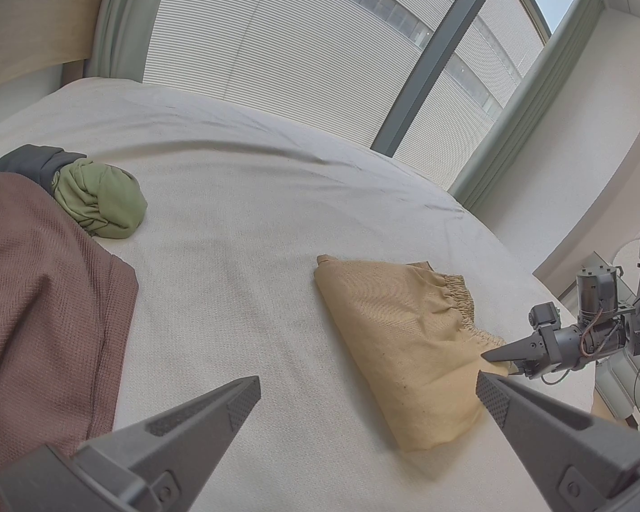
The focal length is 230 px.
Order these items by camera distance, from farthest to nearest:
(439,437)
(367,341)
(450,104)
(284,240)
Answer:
(450,104) → (284,240) → (367,341) → (439,437)

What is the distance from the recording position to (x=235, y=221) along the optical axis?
308 mm

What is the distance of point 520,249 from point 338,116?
1681mm

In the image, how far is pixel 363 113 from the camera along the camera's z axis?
1.240 meters

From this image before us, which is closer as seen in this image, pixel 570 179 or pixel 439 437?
pixel 439 437

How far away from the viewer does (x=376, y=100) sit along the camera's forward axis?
119.9cm

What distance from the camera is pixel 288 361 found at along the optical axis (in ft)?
0.637

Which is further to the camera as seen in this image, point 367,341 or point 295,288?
point 295,288

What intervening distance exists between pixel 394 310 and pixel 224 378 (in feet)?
0.541

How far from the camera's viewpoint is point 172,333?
17.6 centimetres

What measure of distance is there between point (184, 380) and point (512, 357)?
33.6cm

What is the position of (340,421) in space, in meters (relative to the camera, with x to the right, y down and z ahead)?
(0.012, 0.135, 0.165)

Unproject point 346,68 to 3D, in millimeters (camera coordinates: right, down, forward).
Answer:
(102, -995, 1033)

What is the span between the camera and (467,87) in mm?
1112

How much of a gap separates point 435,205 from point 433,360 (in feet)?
2.613

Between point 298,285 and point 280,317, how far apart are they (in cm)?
5.1

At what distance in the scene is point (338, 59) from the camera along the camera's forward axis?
3.234ft

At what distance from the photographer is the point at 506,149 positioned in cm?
134.4

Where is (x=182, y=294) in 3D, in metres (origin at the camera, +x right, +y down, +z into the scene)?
(-0.130, 0.035, 0.205)

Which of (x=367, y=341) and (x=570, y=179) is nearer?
(x=367, y=341)

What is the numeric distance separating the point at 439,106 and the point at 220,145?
4.569 ft

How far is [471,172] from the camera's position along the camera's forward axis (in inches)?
57.47

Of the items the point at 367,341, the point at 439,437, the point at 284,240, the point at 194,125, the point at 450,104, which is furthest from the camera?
the point at 450,104
